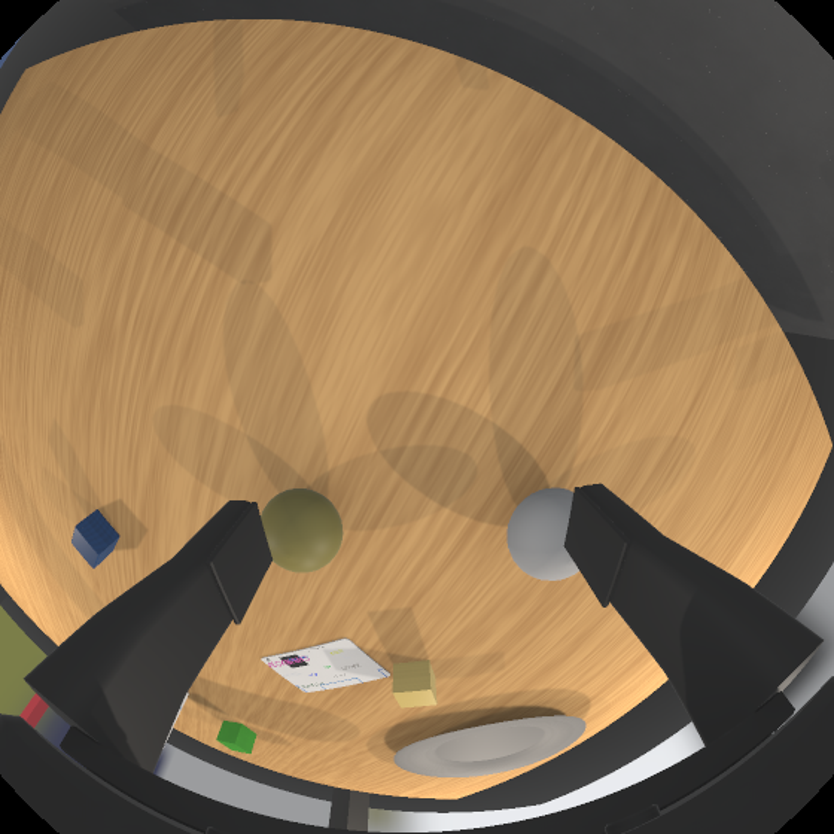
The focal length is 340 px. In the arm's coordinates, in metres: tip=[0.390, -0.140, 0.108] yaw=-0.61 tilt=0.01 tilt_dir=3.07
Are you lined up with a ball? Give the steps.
Ball: at (301, 529)
Spot straight below the gripper: (415, 453)
Gap right in the picture ~ -0.045 m
Gap up in the picture ~ -0.017 m
Picture right, in the arm's axes = (cos(yaw), sin(yaw)) = (cos(-0.61), sin(-0.61)) = (0.820, -0.573)
Picture up, in the arm's axes = (-sin(yaw), cos(yaw)) = (0.573, 0.820)
Move = gap right * picture right + gap up * picture up = -0.045 * (0.820, -0.573) + (-0.017) * (0.573, 0.820) = (-0.047, 0.012) m
Target = tip + move = (0.390, -0.140) + (-0.047, 0.012) = (0.343, -0.128) m
Length of the move = sqrt((-0.047)**2 + 0.012**2) = 0.049 m
Lined up (within 0.02 m)? 0.049 >= 0.02, so no
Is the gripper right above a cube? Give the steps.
Cube: at (414, 684)
Spot straight below the gripper: (415, 453)
Gap right in the picture ~ -0.008 m
Gap up in the picture ~ -0.158 m
Picture right, in the arm's axes = (cos(yaw), sin(yaw)) = (cos(-0.61), sin(-0.61)) = (0.820, -0.573)
Picture up, in the arm's axes = (-sin(yaw), cos(yaw)) = (0.573, 0.820)
Move = gap right * picture right + gap up * picture up = -0.008 * (0.820, -0.573) + (-0.158) * (0.573, 0.820) = (-0.097, -0.125) m
Target = tip + move = (0.390, -0.140) + (-0.097, -0.125) = (0.293, -0.265) m
Length of the move = sqrt((-0.097)**2 + (-0.125)**2) = 0.158 m
Lined up (within 0.02 m)? 0.158 >= 0.02, so no
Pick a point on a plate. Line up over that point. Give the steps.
Plate: at (490, 746)
Spot straight below the gripper: (415, 453)
Gap right in the picture ~ 0.067 m
Gap up in the picture ~ -0.363 m
Picture right, in the arm's axes = (cos(yaw), sin(yaw)) = (cos(-0.61), sin(-0.61)) = (0.820, -0.573)
Picture up, in the arm's axes = (-sin(yaw), cos(yaw)) = (0.573, 0.820)
Move = gap right * picture right + gap up * picture up = 0.067 * (0.820, -0.573) + (-0.363) * (0.573, 0.820) = (-0.153, -0.336) m
Target = tip + move = (0.390, -0.140) + (-0.153, -0.336) = (0.237, -0.476) m
Length of the move = sqrt((-0.153)**2 + (-0.336)**2) = 0.369 m
Lined up to begin with (within 0.02 m)? 0.369 >= 0.02, so no
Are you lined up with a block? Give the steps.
Block: at (237, 736)
Spot straight below the gripper: (415, 453)
Gap right in the picture ~ -0.213 m
Gap up in the picture ~ -0.336 m
Picture right, in the arm's axes = (cos(yaw), sin(yaw)) = (cos(-0.61), sin(-0.61)) = (0.820, -0.573)
Picture up, in the arm's axes = (-sin(yaw), cos(yaw)) = (0.573, 0.820)
Move = gap right * picture right + gap up * picture up = -0.213 * (0.820, -0.573) + (-0.336) * (0.573, 0.820) = (-0.367, -0.153) m
Target = tip + move = (0.390, -0.140) + (-0.367, -0.153) = (0.023, -0.293) m
Length of the move = sqrt((-0.367)**2 + (-0.153)**2) = 0.398 m
Lined up (within 0.02 m)? 0.398 >= 0.02, so no
